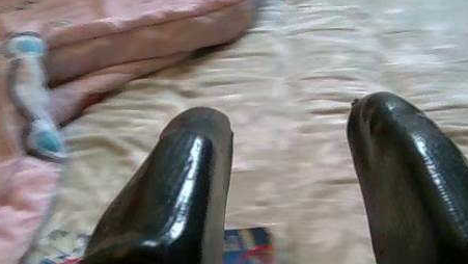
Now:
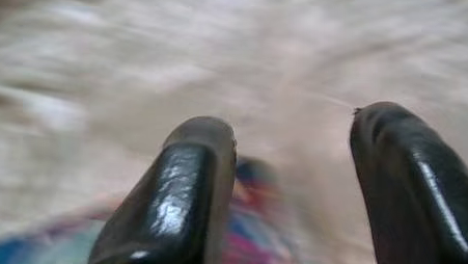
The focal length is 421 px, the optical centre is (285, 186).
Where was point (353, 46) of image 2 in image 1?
hidden
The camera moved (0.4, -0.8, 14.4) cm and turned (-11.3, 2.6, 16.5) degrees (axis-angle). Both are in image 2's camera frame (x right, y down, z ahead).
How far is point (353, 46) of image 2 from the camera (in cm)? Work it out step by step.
Match in image 1: hidden, so can't triangulate
Depth by eye ≈ 28.4 cm
